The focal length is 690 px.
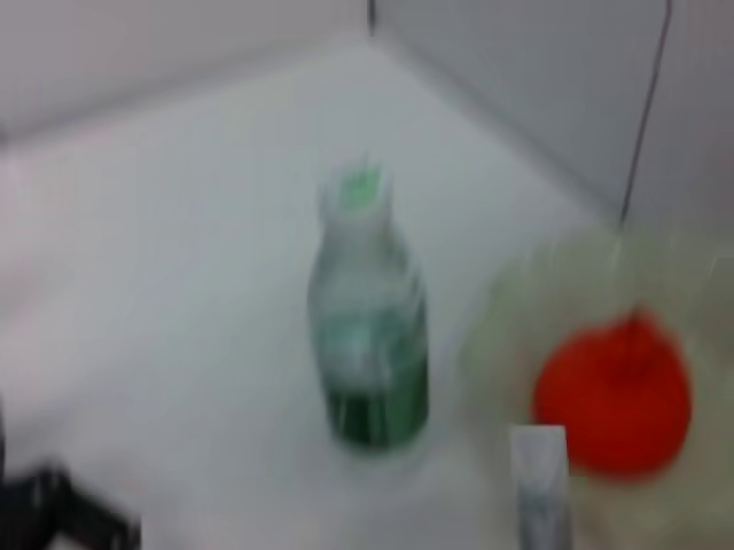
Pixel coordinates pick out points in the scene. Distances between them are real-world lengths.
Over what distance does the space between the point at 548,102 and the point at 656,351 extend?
269mm

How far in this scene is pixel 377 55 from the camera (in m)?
0.718

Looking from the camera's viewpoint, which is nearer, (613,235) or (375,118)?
(613,235)

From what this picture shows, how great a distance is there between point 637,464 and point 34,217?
494 mm

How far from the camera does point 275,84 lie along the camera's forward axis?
69.6 centimetres

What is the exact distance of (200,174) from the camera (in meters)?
0.602

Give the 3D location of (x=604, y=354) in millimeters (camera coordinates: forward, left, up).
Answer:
(355, -117, -40)

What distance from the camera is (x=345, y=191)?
0.278 meters

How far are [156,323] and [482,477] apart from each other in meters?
0.247

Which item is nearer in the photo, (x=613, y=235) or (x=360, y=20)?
(x=613, y=235)

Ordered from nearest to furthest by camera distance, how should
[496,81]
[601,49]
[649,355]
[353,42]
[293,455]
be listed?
[649,355]
[293,455]
[601,49]
[496,81]
[353,42]

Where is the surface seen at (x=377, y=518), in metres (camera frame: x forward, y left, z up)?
(0.370, -0.002, -0.129)

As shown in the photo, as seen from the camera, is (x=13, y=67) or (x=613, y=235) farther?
(x=13, y=67)

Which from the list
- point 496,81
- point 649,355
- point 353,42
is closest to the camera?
point 649,355

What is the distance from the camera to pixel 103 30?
0.665 m

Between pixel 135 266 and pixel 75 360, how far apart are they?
90mm

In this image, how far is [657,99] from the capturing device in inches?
17.95

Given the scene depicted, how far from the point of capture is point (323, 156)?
0.605 metres

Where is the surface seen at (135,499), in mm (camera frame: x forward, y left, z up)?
(392, 133, -125)

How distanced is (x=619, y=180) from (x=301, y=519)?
13.00 inches

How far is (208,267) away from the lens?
1.703 ft

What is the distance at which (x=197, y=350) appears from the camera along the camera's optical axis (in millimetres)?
464

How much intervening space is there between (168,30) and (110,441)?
440mm
